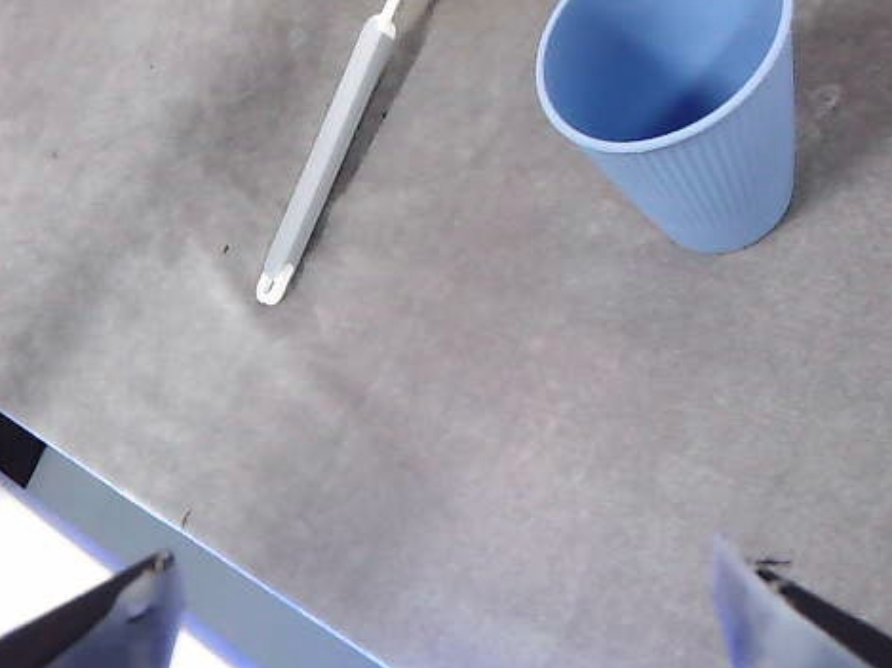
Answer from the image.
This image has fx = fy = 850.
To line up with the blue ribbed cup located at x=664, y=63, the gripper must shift right.
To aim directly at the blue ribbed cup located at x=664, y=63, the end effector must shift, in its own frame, up.
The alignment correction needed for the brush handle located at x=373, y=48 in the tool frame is 42 mm left and 85 mm up.
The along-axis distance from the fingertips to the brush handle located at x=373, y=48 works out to 384 mm.
